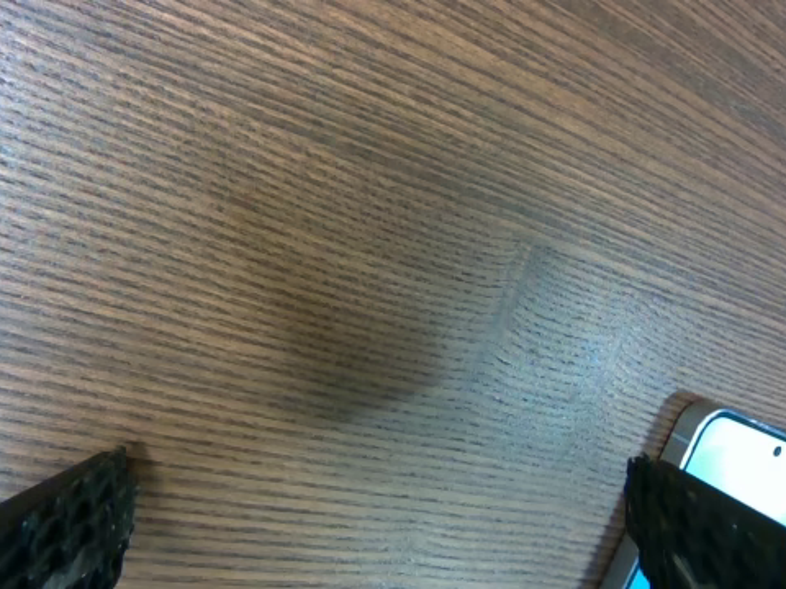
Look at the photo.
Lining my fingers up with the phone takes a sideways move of 11.3 cm right.
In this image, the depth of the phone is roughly 15.7 cm.
